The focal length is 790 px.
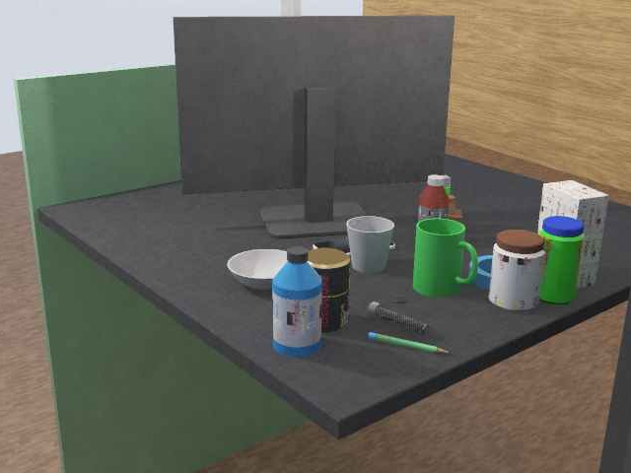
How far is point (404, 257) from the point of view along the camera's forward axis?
145.7cm

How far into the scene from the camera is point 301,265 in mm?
1085

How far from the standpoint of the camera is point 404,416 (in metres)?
2.456

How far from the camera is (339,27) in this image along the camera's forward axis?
58.91 inches

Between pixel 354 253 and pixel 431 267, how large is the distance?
0.521 ft

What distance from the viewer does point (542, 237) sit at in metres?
1.241

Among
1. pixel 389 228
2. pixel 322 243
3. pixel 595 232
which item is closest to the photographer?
pixel 595 232

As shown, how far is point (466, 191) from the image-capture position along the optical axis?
1.838 m

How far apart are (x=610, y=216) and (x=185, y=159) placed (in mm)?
909

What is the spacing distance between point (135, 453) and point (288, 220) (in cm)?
84.7

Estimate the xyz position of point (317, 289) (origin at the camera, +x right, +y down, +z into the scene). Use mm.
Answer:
(3, 73, 1091)

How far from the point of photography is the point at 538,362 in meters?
2.778

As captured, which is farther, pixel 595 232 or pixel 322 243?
pixel 322 243

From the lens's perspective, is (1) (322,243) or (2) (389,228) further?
(1) (322,243)

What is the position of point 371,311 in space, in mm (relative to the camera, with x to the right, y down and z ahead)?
(86, 116, 1213)

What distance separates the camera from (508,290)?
123.8 cm

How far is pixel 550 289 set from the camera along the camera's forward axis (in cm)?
126.6

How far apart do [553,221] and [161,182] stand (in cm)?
96.4

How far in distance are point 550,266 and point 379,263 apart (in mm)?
295

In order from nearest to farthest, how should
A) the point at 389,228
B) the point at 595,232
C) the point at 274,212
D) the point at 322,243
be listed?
the point at 595,232 → the point at 389,228 → the point at 322,243 → the point at 274,212

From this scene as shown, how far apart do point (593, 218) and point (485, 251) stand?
0.799 feet

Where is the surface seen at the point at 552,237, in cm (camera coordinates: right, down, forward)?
(37.5, 0.2, 124.1)
